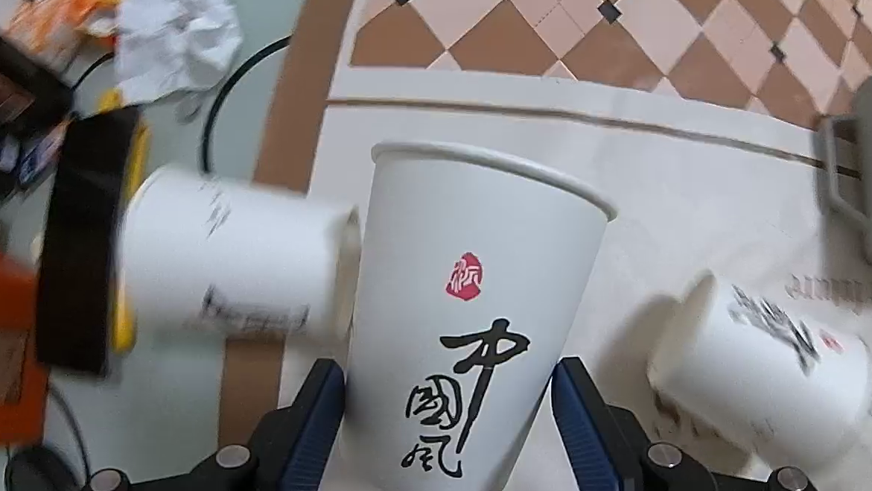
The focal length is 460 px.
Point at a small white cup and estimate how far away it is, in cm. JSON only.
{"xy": [481, 244], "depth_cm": 8.9}
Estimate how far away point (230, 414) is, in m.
0.198
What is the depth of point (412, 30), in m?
0.234
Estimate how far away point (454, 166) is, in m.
0.087
